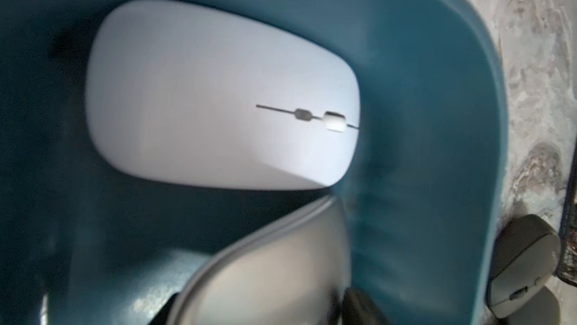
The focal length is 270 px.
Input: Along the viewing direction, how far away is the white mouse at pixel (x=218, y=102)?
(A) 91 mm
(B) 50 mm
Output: A
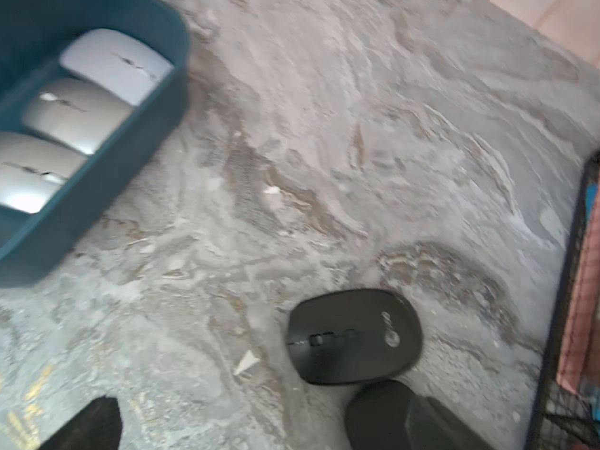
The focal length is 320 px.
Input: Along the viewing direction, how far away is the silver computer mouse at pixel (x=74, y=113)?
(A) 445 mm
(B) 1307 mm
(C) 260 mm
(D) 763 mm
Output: C
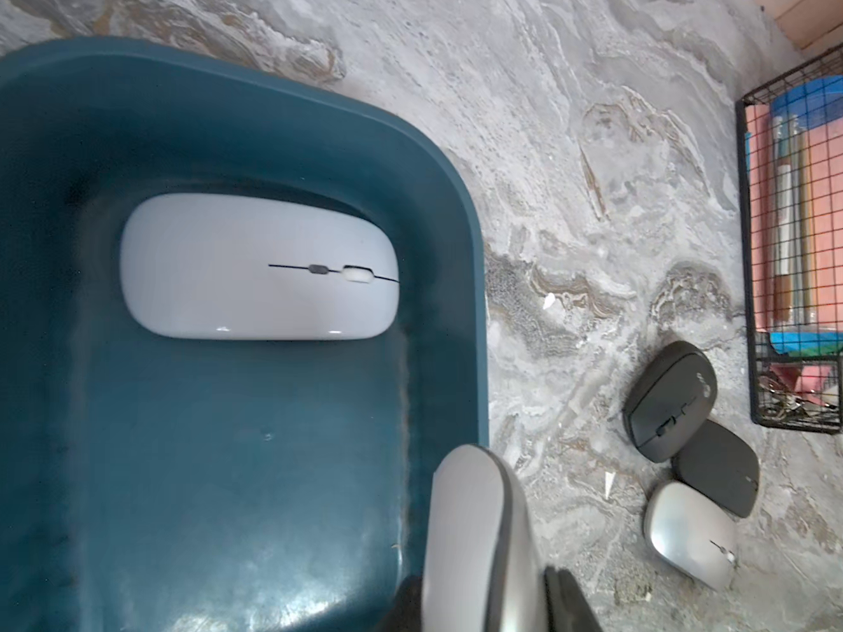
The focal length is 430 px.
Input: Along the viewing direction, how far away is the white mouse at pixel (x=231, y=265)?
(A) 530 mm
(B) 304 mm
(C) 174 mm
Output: C
